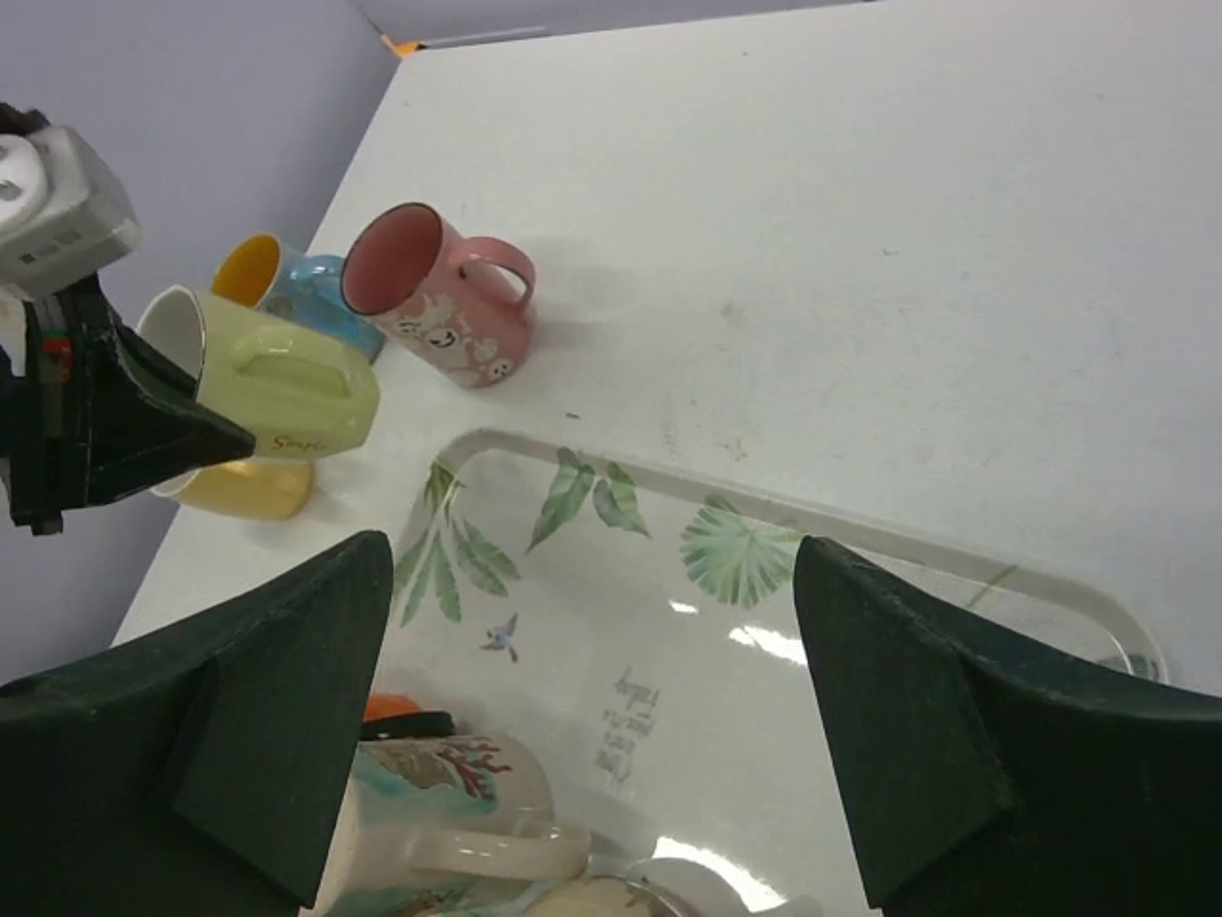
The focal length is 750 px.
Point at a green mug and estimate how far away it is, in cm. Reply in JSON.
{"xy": [291, 383], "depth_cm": 37.4}
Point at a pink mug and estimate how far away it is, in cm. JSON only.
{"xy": [430, 285], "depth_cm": 47.6}
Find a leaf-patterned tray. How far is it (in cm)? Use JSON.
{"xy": [596, 606], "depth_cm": 45.8}
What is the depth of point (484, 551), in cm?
51.5
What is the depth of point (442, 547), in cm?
53.4
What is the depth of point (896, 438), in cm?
41.6
